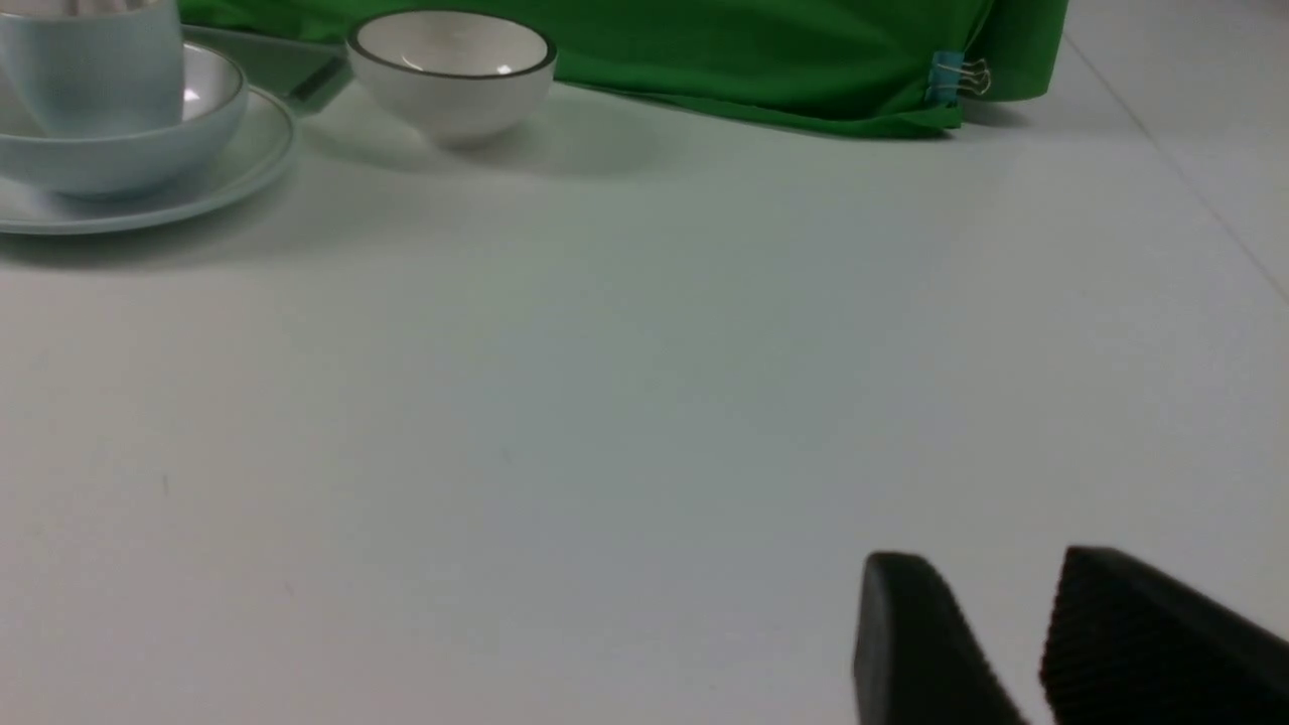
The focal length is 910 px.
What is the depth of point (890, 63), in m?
0.596
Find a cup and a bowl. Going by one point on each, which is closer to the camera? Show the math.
Cup: pixel (92, 51), depth: about 38.0 cm
Bowl: pixel (467, 48), depth: about 55.3 cm
Compare the depths: 38.0 < 55.3
Closer to the camera: cup
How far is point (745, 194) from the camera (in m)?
0.531
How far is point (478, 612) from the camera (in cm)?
27.4
